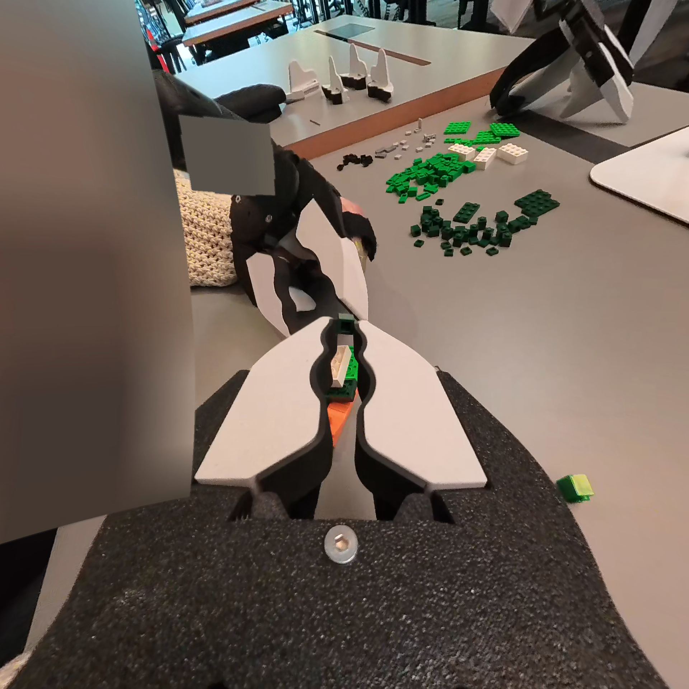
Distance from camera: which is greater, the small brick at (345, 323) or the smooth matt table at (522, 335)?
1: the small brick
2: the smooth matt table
2
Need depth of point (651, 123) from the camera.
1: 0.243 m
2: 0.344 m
2
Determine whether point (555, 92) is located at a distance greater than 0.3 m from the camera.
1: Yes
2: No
1
